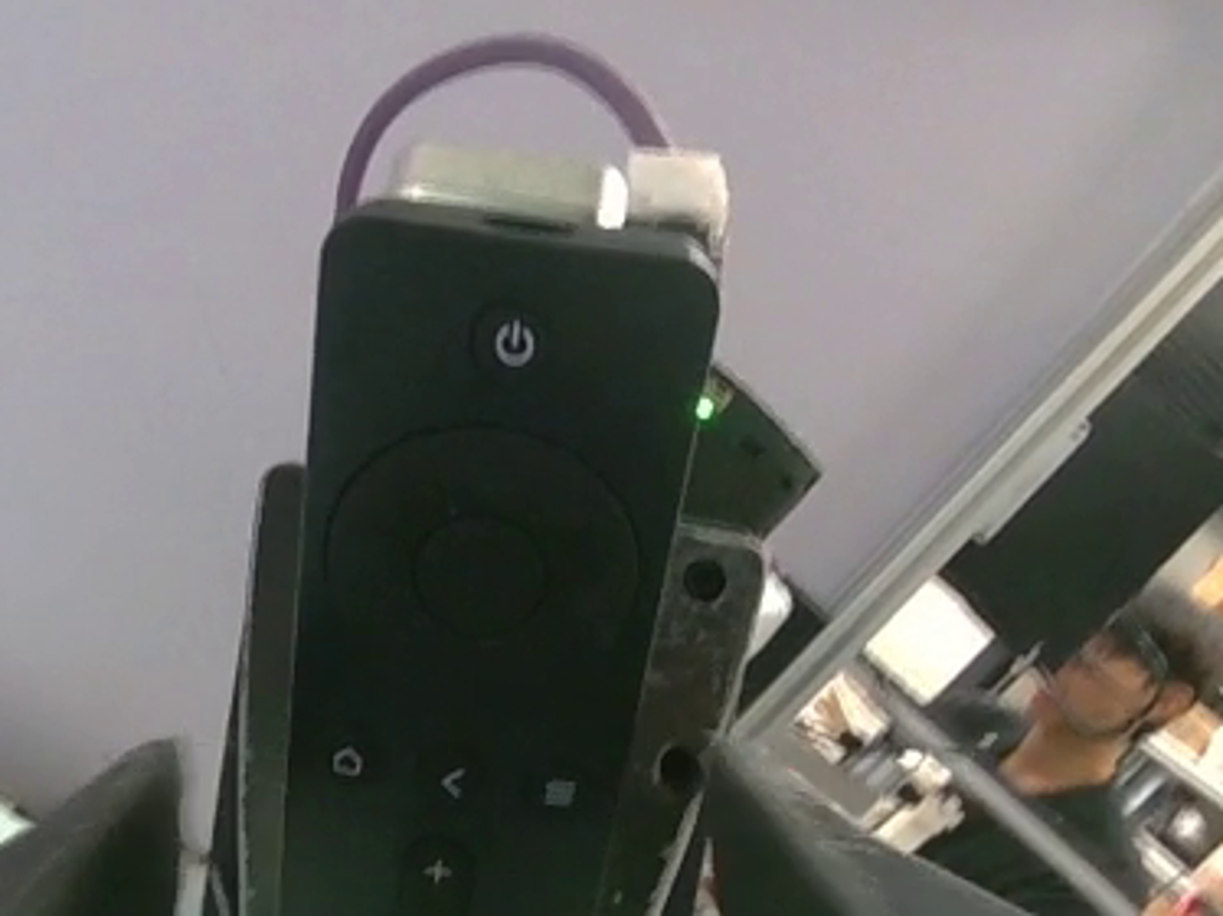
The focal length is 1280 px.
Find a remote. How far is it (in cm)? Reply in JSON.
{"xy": [508, 368], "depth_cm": 12.5}
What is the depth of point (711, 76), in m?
0.73
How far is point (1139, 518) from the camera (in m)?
0.93
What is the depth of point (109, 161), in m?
0.70
